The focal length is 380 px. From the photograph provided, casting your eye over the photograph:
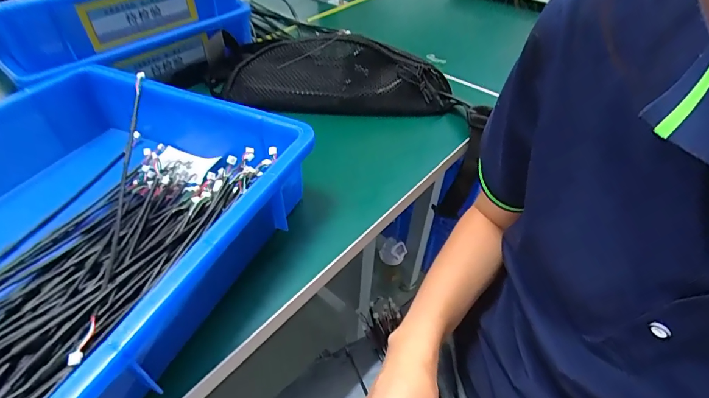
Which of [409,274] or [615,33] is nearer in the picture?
[615,33]

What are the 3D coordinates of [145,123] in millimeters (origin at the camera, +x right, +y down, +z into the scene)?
(-235, -84, 429)

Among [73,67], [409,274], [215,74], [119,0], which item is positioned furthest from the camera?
[409,274]

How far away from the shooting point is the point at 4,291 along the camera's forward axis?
28.4 cm

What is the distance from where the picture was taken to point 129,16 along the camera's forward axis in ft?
1.462

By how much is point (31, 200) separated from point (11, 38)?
167mm

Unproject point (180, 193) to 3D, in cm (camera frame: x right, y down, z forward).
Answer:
(-16.6, -0.6, 36.4)

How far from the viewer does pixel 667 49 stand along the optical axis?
0.208m

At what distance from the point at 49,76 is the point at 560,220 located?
0.490 meters

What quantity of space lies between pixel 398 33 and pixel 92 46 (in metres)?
0.830

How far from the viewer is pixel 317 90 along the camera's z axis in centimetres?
46.5

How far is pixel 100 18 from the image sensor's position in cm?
42.5

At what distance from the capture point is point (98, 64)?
405 mm

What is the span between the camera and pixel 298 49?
0.453 meters

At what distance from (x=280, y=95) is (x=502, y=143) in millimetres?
270

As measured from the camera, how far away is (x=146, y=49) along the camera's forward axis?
18.22 inches

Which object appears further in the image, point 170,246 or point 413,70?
point 413,70

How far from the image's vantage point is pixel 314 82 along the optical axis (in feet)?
1.512

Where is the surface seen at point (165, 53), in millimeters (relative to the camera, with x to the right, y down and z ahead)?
(-239, -184, 483)

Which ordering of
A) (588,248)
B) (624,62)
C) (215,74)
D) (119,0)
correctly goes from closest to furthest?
(624,62) → (588,248) → (119,0) → (215,74)

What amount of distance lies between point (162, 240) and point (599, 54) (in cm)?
32.8

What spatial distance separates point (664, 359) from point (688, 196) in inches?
4.59

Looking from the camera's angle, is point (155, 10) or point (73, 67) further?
point (155, 10)
